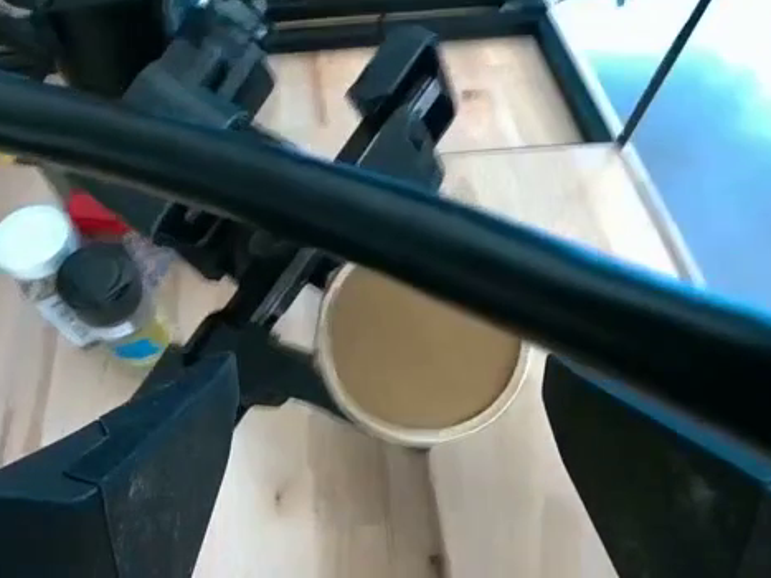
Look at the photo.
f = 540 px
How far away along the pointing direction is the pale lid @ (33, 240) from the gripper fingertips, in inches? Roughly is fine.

About 8 in, forward only.

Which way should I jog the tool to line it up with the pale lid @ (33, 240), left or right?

Left, judging by the image.

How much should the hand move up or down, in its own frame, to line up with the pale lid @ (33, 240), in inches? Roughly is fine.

Shift 1 in down.

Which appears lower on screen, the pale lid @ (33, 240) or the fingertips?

The fingertips are lower in the photo.

